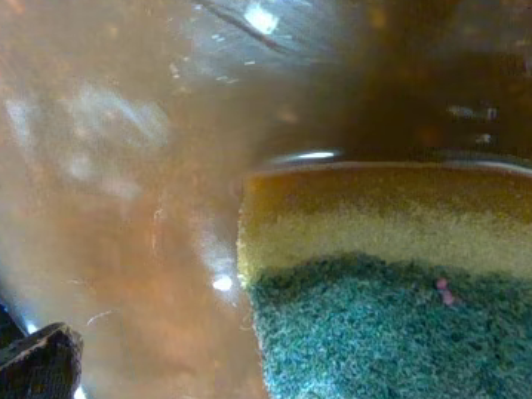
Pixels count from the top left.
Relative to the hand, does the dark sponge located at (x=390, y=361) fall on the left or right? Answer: right
